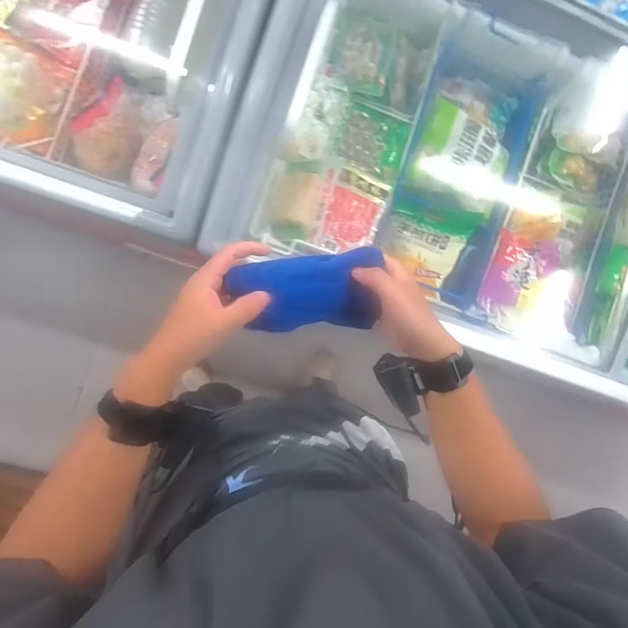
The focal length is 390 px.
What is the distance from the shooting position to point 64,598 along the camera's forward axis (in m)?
0.279

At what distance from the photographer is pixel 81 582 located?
0.326m

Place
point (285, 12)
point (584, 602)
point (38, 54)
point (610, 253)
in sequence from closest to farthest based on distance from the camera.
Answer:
point (584, 602) < point (285, 12) < point (38, 54) < point (610, 253)

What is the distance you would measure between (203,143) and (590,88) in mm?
980

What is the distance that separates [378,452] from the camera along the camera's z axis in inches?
20.02

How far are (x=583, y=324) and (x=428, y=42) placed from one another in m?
0.829

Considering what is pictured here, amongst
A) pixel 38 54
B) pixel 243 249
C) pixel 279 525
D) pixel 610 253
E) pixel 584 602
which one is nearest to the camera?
pixel 584 602

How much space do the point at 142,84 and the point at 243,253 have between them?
36.95 inches

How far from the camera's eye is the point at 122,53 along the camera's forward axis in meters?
0.991

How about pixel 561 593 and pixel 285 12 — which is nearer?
pixel 561 593

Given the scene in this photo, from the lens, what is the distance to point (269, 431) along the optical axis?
465 millimetres

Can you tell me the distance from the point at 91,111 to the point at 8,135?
0.176 m

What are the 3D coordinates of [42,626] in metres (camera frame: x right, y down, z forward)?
(-0.170, 0.197, 0.252)

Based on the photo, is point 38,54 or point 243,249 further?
point 38,54

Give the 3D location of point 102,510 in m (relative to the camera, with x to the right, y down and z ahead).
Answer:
(-0.186, 0.174, 0.352)

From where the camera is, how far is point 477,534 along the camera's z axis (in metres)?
0.434

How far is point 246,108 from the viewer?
737 millimetres

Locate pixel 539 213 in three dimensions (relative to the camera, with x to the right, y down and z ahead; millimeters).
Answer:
(581, -258, 983)

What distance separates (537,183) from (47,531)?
1.266m

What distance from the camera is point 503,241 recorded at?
0.973m

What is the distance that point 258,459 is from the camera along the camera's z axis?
395 mm

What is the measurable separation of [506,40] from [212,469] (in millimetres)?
1125

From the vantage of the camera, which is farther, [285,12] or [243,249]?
[285,12]
